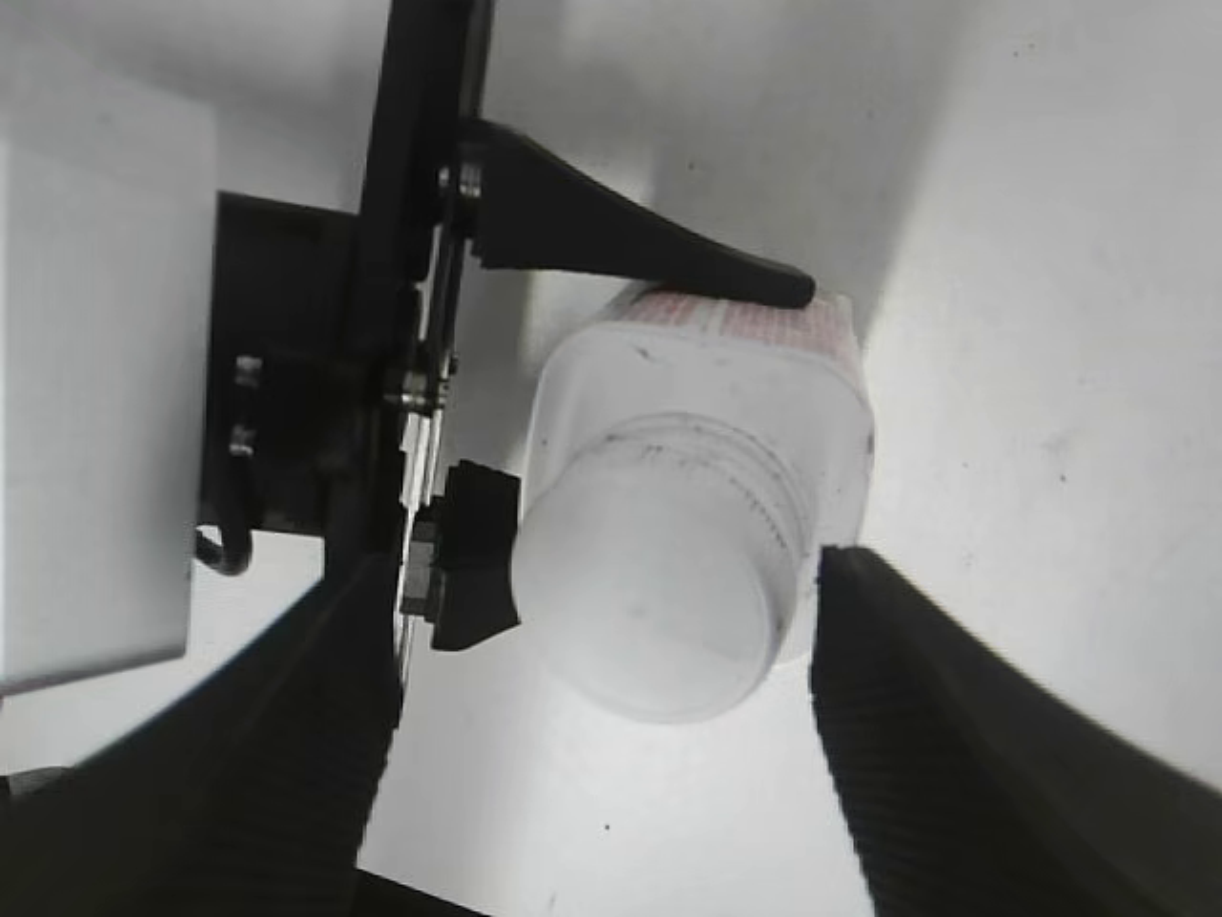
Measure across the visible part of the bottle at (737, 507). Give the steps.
Real size ≈ 5.4 cm
Endpoints: (524, 479), (857, 523)
Apparent size = √((857 - 524)² + (523 - 479)²) = 336 px
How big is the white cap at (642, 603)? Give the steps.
Real size ≈ 4.2 cm
Endpoints: (603, 703), (715, 425)
Apparent size = √((715 - 603)² + (703 - 425)²) = 300 px
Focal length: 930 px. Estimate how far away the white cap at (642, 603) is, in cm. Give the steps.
Distance from the camera = focal length · real size / apparent size = 930 · 4.2 / 300 = 13.0 cm
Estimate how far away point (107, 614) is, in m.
0.11
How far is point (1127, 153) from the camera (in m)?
0.21
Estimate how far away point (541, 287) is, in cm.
25.1
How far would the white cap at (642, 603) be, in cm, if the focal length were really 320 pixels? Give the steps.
Distance from the camera = focal length · real size / apparent size = 320 · 4.2 / 300 = 4.5 cm
